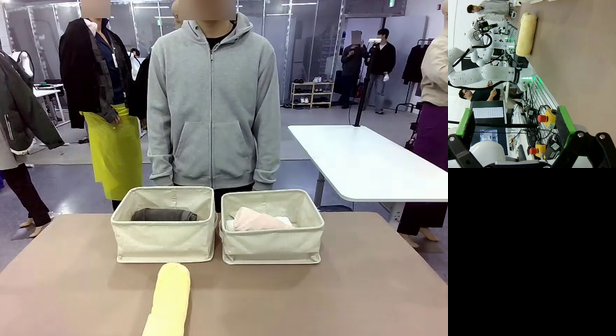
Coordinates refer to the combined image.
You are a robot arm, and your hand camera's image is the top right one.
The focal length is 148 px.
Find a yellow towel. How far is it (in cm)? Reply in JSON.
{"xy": [526, 34], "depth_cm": 70.1}
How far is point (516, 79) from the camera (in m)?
1.104
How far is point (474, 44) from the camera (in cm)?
120.1
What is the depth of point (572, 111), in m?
0.348
